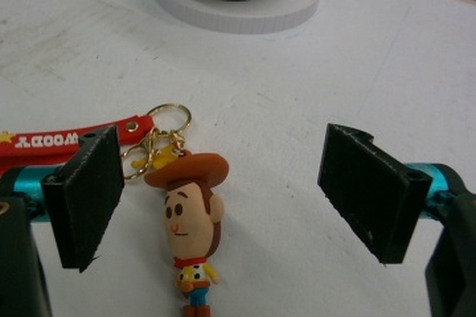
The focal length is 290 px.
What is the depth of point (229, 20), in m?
0.239
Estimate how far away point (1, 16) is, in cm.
24.9
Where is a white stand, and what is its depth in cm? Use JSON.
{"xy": [251, 16], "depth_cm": 23.9}
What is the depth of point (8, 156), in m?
0.148
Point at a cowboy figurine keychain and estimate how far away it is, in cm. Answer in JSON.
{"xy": [189, 173], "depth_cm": 13.0}
